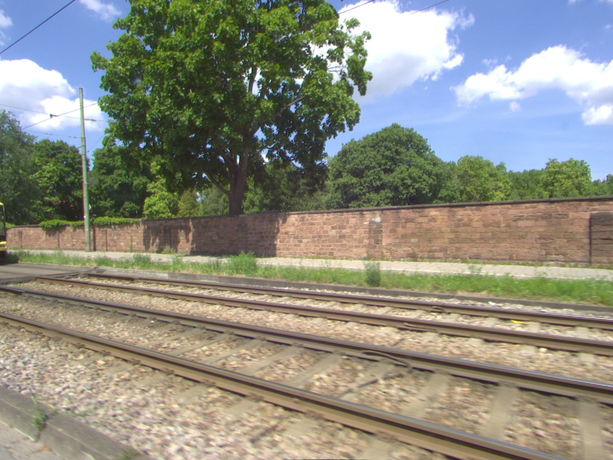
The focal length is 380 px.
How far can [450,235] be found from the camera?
1332 centimetres

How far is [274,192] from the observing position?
71.8 ft

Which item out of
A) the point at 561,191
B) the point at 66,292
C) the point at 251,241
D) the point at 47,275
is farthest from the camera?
the point at 561,191

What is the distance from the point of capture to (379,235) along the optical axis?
1480 cm

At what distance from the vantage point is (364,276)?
9531 mm

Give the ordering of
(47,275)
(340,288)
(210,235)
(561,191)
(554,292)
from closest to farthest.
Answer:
(554,292) < (340,288) < (47,275) < (210,235) < (561,191)

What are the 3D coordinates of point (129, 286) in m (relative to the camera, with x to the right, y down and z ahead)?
(-5.25, 1.61, 11.44)

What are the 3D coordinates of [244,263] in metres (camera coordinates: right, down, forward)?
(-1.88, 0.97, 11.57)

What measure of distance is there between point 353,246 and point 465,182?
63.9 meters

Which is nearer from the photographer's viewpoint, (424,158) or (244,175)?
(244,175)

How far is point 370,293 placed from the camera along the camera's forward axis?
8.65 meters

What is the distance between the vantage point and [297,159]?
2197 centimetres

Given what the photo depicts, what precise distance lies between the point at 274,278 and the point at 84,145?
22523mm

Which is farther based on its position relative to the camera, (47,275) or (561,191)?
(561,191)

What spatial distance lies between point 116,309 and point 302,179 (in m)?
17.4

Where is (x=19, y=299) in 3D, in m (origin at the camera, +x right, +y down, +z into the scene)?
(-6.87, 1.62, 9.35)

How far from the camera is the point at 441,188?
55.8m

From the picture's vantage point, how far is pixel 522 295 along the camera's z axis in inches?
279

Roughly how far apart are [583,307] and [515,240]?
6219 millimetres

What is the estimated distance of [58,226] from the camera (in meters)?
30.4

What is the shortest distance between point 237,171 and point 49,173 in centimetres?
6873

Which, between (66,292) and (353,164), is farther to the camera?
(353,164)

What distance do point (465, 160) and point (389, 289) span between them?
6737cm
